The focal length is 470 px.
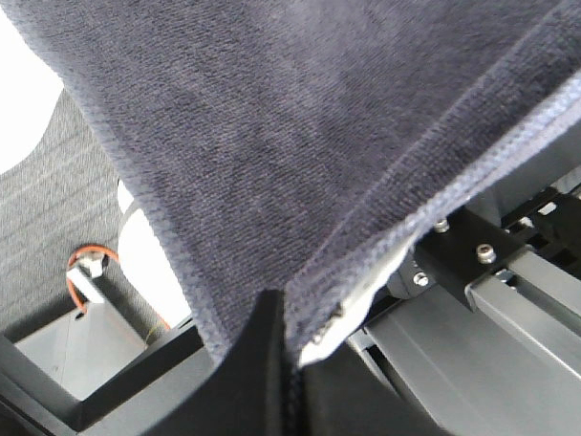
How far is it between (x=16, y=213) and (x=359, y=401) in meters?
1.07

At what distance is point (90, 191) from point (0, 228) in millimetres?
188

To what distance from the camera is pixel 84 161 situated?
38.30 inches

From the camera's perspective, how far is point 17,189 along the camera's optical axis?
952mm

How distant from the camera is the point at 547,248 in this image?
0.39m

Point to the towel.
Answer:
[296,117]

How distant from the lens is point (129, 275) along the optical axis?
51.8 cm

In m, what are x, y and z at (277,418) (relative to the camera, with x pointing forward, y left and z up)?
(0.068, 0.002, -0.028)

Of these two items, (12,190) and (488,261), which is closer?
(488,261)

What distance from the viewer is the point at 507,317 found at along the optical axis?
9.41 inches

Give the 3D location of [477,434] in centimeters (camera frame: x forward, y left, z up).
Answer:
(32.9, -12.6, -14.6)

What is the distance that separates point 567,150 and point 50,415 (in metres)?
0.41

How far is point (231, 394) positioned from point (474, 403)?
1.048 ft

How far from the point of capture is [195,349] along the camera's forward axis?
32.7 cm

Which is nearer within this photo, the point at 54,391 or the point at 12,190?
the point at 54,391

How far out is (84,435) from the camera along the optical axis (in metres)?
0.29

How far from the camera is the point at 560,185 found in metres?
0.41

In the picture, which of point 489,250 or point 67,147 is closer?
point 489,250
